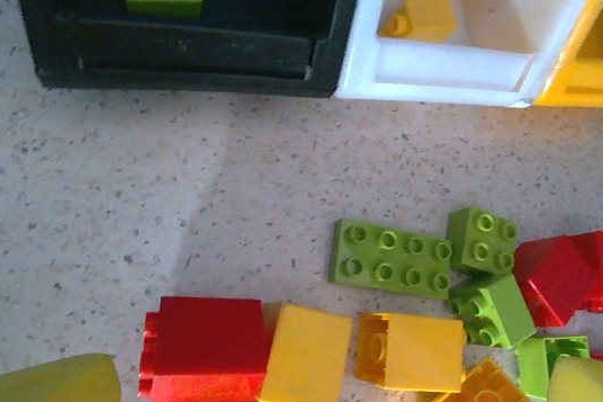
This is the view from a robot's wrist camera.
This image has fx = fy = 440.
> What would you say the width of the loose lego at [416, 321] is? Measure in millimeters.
About 31 mm.
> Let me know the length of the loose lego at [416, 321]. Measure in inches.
It measures roughly 1.9 in.
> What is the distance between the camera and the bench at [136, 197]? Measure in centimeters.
It's about 19.1 cm away.
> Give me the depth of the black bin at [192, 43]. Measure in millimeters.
Close to 172 mm.
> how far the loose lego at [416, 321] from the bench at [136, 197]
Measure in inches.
I get 5.3 in.
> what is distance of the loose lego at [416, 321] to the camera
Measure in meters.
Depth: 0.192 m.
